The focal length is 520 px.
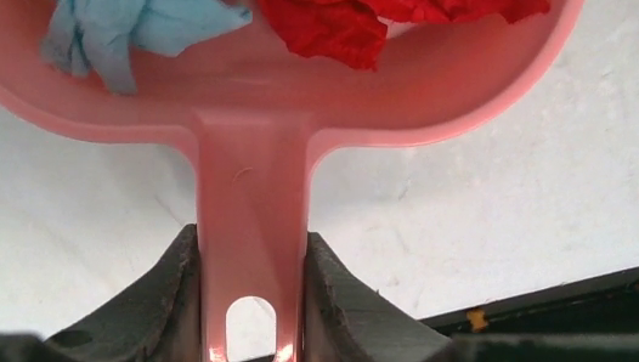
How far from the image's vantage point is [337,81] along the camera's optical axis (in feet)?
0.457

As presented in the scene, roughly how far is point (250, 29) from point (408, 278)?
0.097 meters

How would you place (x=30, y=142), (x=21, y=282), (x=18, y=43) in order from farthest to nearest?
(x=21, y=282) > (x=30, y=142) > (x=18, y=43)

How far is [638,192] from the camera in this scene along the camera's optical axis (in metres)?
0.170

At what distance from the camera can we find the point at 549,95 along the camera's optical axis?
0.155 meters

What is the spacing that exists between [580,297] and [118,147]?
16.4cm

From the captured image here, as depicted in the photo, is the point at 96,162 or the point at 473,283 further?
the point at 473,283

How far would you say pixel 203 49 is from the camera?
0.137 m

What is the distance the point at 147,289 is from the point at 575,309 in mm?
158

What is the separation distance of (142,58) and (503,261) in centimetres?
13.0

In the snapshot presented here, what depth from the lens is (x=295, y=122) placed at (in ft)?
0.394

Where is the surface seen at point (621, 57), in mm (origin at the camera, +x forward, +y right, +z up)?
(151, 82, 34)

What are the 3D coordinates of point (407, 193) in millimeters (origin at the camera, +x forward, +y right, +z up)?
(166, 27, -4)

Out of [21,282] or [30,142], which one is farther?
[21,282]

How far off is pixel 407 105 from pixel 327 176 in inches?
1.65

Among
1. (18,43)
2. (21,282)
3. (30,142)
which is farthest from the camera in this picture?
(21,282)

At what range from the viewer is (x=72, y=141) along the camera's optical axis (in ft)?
0.501

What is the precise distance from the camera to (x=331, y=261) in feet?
0.387

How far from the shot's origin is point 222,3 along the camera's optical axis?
136 mm

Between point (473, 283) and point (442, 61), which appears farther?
point (473, 283)

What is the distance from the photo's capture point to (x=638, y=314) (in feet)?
0.634

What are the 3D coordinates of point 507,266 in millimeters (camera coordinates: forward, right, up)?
(179, 61, -28)

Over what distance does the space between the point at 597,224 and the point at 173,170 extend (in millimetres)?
135
